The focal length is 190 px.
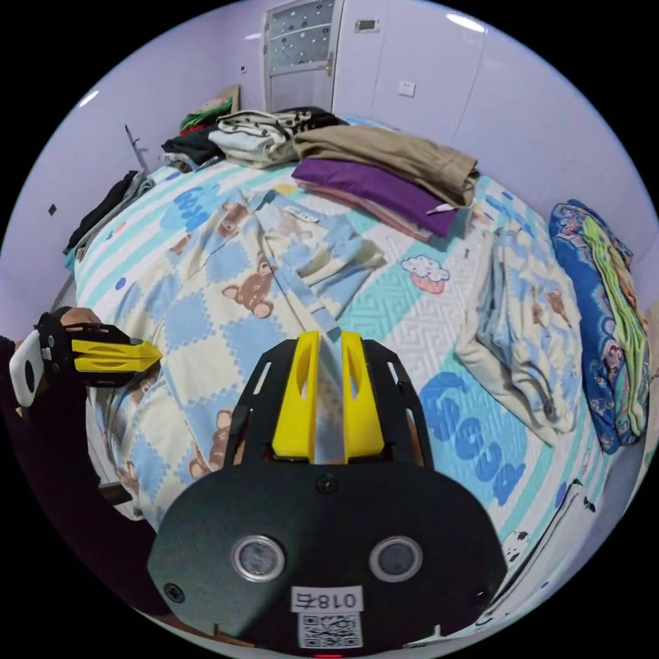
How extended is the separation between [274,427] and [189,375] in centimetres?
15.9

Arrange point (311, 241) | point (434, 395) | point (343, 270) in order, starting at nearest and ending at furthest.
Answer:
point (434, 395) → point (343, 270) → point (311, 241)

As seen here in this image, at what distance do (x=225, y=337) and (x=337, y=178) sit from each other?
0.315 metres

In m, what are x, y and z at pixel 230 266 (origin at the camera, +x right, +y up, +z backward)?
(-0.129, 0.089, -0.220)

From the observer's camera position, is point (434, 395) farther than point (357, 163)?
No

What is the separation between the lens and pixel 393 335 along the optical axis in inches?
8.80

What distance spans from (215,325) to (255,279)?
71 millimetres

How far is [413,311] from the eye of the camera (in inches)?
9.34

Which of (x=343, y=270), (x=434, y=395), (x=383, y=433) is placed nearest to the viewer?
(x=383, y=433)

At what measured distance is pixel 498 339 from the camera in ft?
0.560

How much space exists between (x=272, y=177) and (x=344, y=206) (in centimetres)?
22.1

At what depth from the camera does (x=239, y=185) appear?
0.350 m

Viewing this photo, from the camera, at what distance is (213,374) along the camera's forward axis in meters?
0.166

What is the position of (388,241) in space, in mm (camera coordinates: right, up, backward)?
(93, 151, -284)

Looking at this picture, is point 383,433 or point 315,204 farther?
point 315,204

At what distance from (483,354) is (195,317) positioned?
0.339m

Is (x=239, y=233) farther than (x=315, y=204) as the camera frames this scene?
No

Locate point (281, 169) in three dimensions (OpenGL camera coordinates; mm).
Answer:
(-128, 429, -382)

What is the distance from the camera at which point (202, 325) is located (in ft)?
0.593

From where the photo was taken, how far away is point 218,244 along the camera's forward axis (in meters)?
0.227

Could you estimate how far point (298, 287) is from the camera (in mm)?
210

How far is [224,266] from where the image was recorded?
0.217 meters

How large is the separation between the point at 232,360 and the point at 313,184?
0.347 metres
